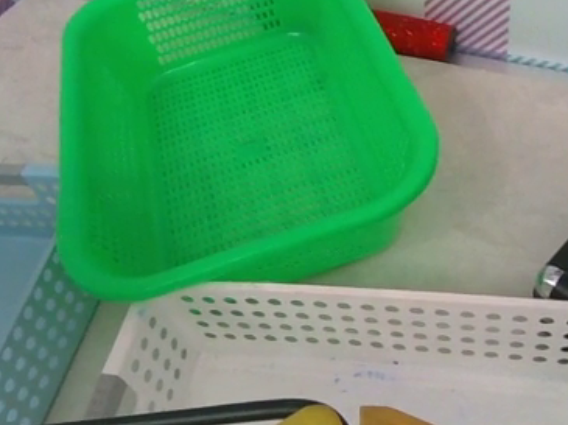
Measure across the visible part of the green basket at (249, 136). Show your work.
Physical size ≈ 27.4 cm
Opposite edges: (61, 136), (415, 94)
Apparent size = √((415 − 61)² + (136 − 94)²) = 356 px
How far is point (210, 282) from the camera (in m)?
0.384
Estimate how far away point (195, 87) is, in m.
0.635
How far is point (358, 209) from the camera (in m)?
0.386
